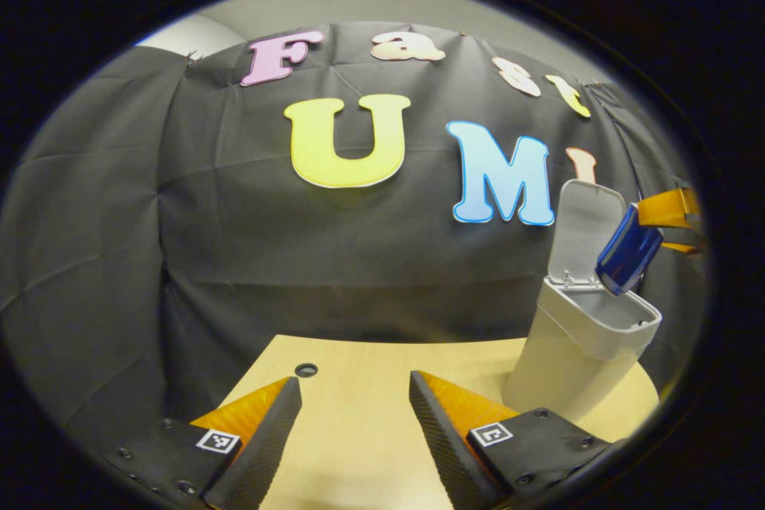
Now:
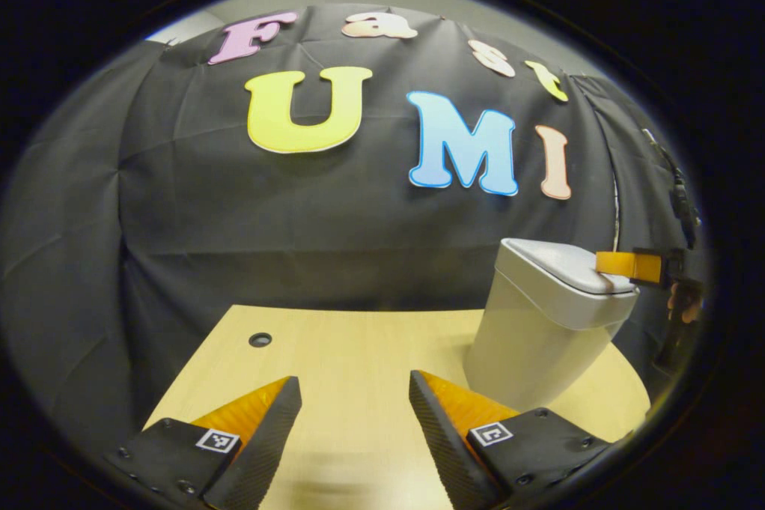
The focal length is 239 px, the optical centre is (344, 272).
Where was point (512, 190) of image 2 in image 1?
[549, 220]
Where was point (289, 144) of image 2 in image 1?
[335, 179]
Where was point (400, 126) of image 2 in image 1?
[441, 158]
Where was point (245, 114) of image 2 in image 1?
[287, 144]
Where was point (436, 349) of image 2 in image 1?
[475, 377]
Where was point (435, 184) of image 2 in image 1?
[478, 219]
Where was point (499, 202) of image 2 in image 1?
[537, 233]
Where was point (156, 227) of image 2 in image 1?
[198, 254]
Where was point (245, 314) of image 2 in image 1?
[290, 344]
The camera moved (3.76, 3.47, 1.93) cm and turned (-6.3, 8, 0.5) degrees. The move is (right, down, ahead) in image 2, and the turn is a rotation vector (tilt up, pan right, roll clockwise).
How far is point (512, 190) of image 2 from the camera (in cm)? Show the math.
Match in image 1: (549, 220)
Lens distortion: too large to triangulate
Estimated depth ~ 55.6 cm
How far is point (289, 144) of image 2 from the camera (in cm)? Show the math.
Match in image 1: (335, 179)
Lens distortion: too large to triangulate
Estimated depth ~ 54.9 cm
